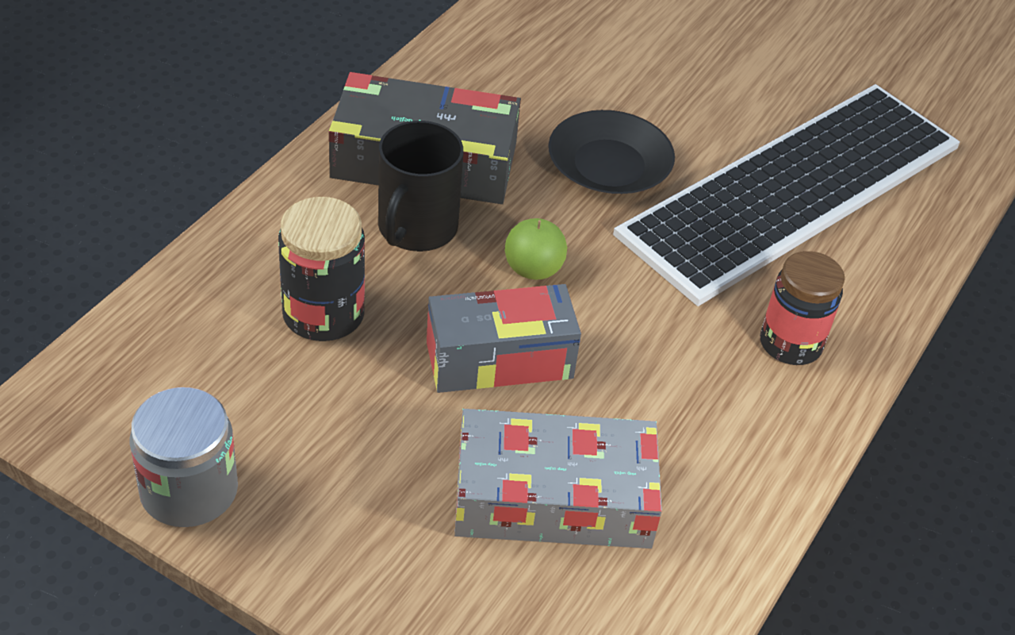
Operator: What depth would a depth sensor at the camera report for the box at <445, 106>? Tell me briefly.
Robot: Roughly 5.2 ft.
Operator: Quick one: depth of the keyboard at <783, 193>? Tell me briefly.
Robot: Somewhere near 5.3 ft.
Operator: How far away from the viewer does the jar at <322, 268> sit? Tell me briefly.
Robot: I'd say 4.5 ft.
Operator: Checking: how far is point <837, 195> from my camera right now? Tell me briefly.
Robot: Point <837, 195> sits about 5.3 ft away.
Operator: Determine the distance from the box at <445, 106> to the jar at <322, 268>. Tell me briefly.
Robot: Best guess: 1.0 ft.
